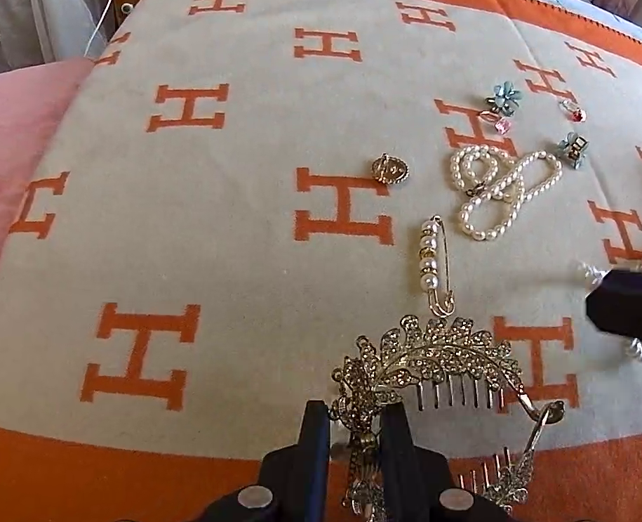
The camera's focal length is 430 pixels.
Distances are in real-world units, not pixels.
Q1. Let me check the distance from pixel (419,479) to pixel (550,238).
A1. Just about 6.9 inches.

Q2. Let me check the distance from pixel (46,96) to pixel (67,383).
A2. Just about 18.3 inches.

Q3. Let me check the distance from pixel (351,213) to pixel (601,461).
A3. Just about 6.6 inches.

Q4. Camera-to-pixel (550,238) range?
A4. Close to 8.2 inches.

